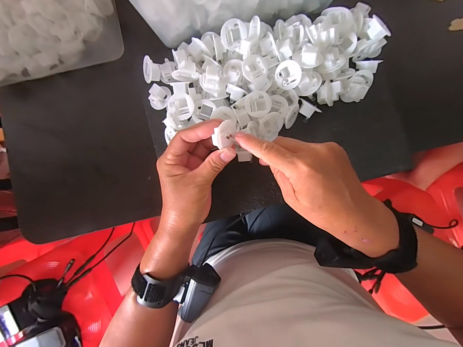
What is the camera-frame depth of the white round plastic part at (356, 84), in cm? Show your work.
Edge pixels: (366, 69), (347, 102)
Actual size across the view ≈ 5.1 cm
Size in the image = √((366 − 347)² + (102 − 69)²) = 38 px
Focal length ≈ 210 px
Distance = focal length × actual size / size in the image = 210 × 5.1 / 38 = 28.2 cm
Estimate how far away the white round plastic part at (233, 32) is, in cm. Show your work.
Edge pixels: (233, 18), (233, 50)
Actual size across the view ≈ 4.0 cm
Size in the image = 50 − 18 = 32 px
Distance = focal length × actual size / size in the image = 210 × 4.0 / 32 = 26.2 cm
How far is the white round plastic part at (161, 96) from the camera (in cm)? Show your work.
Edge pixels: (156, 83), (156, 109)
Actual size across the view ≈ 3.5 cm
Size in the image = 109 − 83 = 26 px
Distance = focal length × actual size / size in the image = 210 × 3.5 / 26 = 28.3 cm
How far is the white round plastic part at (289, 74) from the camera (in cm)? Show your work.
Edge pixels: (288, 59), (288, 90)
Actual size across the view ≈ 3.8 cm
Size in the image = 90 − 59 = 31 px
Distance = focal length × actual size / size in the image = 210 × 3.8 / 31 = 25.7 cm
